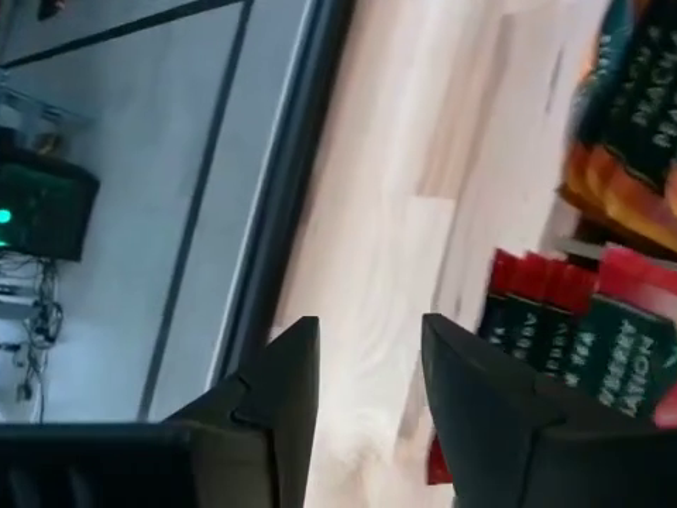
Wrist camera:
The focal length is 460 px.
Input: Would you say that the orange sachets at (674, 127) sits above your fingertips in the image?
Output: Yes.
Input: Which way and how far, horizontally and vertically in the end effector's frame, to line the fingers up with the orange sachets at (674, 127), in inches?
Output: Right 2.7 in; up 1.9 in.
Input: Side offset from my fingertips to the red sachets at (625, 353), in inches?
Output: Right 2.4 in.
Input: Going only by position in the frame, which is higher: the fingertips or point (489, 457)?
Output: The fingertips.
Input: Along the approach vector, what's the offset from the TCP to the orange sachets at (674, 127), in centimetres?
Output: Roughly 1.3 cm.
